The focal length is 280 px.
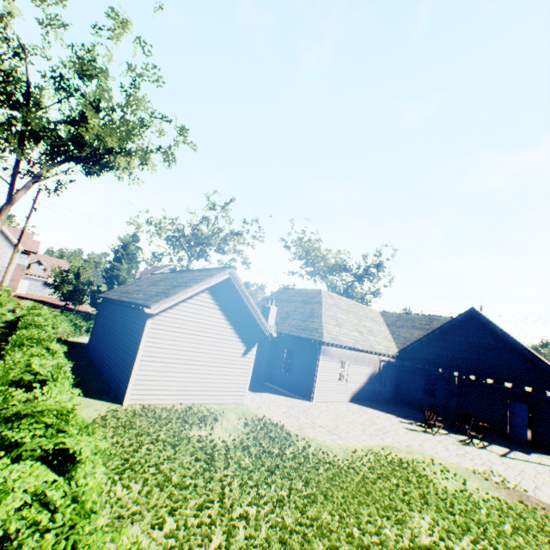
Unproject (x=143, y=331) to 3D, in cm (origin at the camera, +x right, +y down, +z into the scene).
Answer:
(-487, 208, 1015)

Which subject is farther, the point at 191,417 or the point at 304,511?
the point at 191,417

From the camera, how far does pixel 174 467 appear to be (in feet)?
20.6

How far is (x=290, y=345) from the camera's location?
18.1m

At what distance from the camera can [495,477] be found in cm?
973

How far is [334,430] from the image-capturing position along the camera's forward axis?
11289 millimetres

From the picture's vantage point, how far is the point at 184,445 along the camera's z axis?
7.33m

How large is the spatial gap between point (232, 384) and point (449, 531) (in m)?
8.54

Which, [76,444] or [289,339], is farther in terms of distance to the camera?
[289,339]

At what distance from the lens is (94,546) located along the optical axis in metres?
2.02

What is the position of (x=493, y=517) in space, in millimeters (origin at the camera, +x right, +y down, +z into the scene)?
(5440, 6038, 6840)

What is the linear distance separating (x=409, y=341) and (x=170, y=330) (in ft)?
67.8

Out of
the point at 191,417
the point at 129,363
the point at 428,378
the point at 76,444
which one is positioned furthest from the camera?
the point at 428,378

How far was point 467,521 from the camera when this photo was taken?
21.1ft

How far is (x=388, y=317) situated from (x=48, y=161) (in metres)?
31.0

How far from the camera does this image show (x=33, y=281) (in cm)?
5097

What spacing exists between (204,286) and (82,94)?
18.0 metres

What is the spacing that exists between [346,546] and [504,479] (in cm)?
860

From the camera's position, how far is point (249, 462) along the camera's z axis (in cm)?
713

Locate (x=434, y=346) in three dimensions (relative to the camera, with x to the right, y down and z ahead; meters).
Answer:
(12.08, 5.44, 20.84)

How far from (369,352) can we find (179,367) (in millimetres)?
13091

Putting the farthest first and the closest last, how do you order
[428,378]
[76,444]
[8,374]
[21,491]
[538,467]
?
[428,378], [538,467], [8,374], [76,444], [21,491]

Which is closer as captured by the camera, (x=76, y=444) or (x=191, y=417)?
(x=76, y=444)
